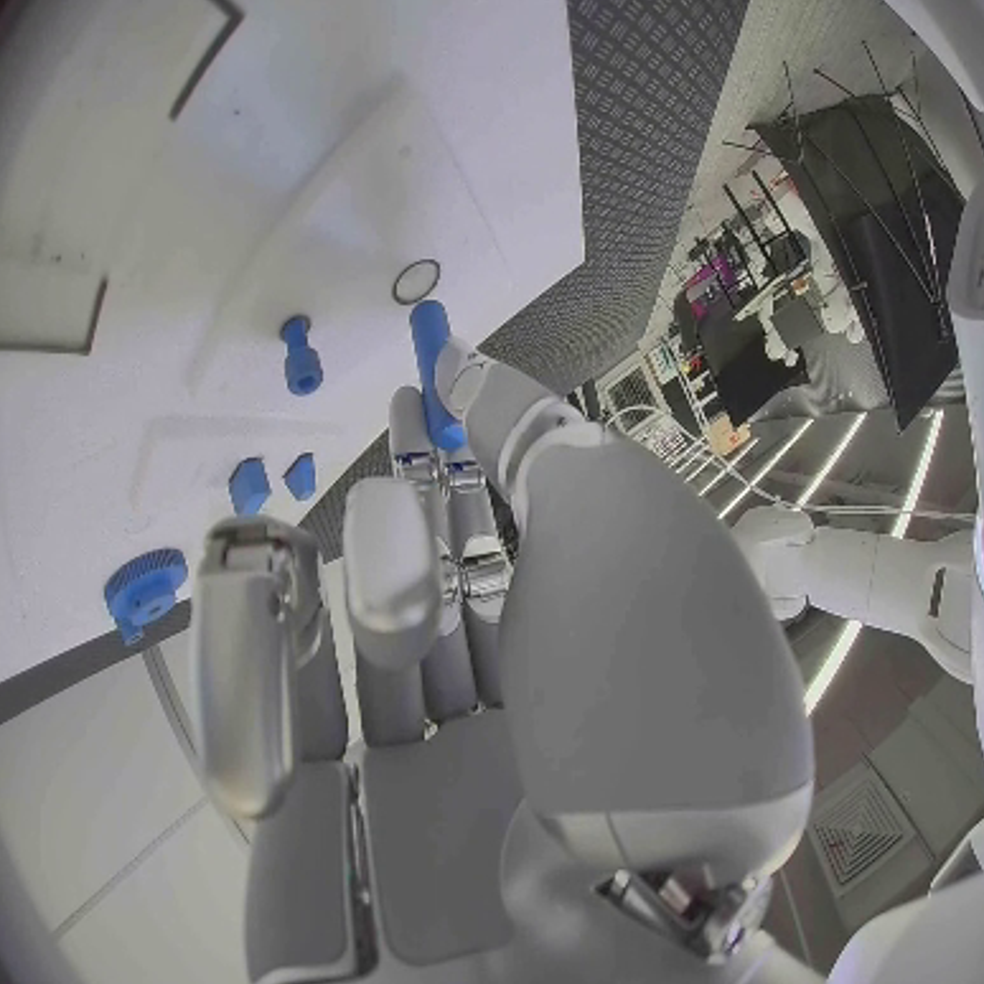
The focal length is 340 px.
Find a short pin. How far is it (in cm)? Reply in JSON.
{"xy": [303, 352], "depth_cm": 10.0}
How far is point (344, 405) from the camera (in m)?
0.17
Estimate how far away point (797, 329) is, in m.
1.88
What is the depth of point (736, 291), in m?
1.92
